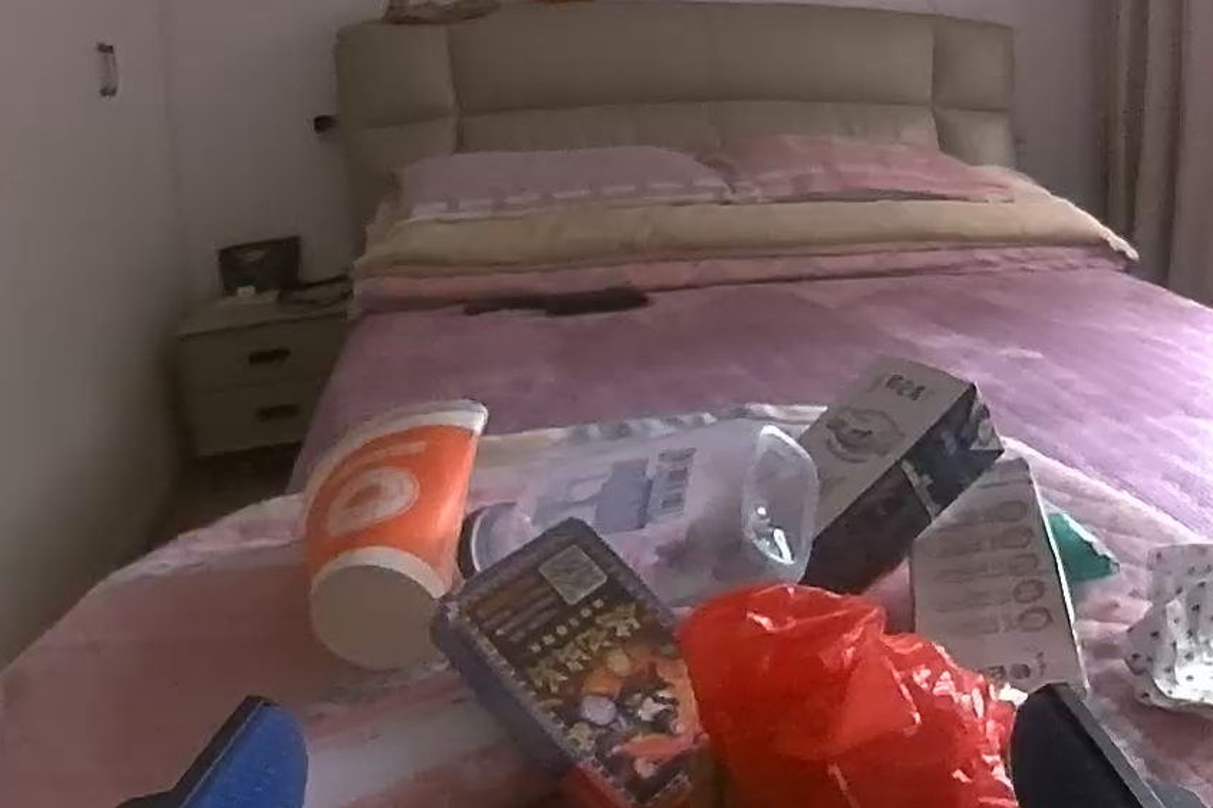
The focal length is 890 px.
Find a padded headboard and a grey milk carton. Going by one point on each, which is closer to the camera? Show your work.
Padded headboard: at (672, 72), depth ≈ 217.0 cm
Grey milk carton: at (903, 442), depth ≈ 30.8 cm
Depths: 30.8 < 217.0
Closer to the camera: grey milk carton
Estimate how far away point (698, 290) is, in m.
1.692
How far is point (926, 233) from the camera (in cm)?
181.1
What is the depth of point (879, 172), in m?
1.865
